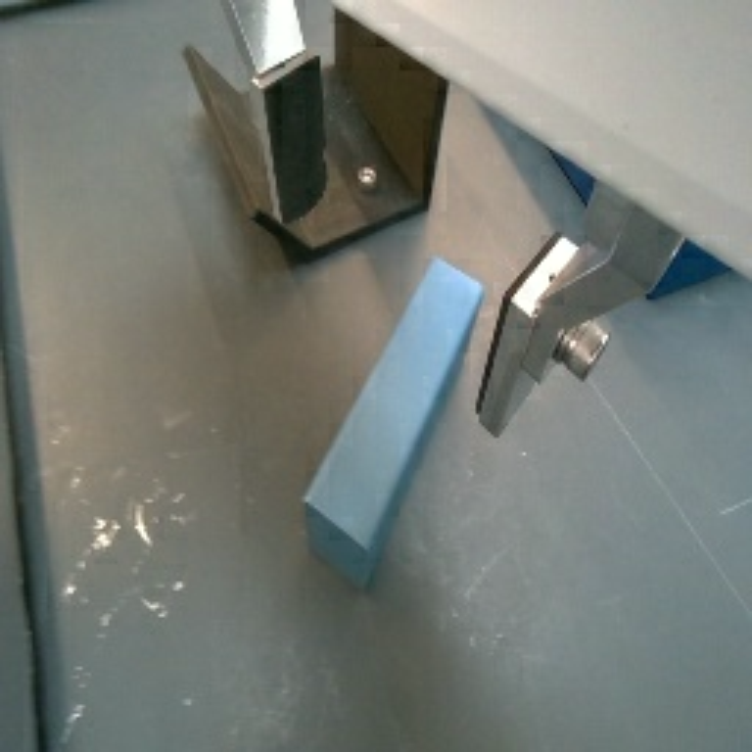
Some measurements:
Measured across, the bar comes to 27 mm.
